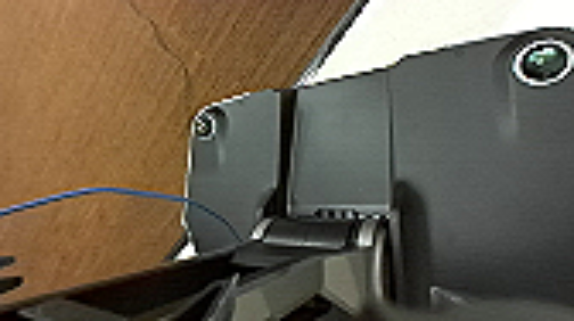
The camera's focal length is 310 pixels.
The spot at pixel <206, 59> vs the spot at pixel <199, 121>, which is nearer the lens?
the spot at pixel <199, 121>

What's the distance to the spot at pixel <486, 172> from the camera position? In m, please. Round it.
about 0.38 metres

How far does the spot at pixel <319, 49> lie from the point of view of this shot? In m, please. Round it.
about 0.85 metres

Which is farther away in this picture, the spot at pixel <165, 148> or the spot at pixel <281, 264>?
the spot at pixel <165, 148>

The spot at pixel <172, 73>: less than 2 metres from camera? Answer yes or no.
yes

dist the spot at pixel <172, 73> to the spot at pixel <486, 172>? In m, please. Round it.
about 1.05 metres

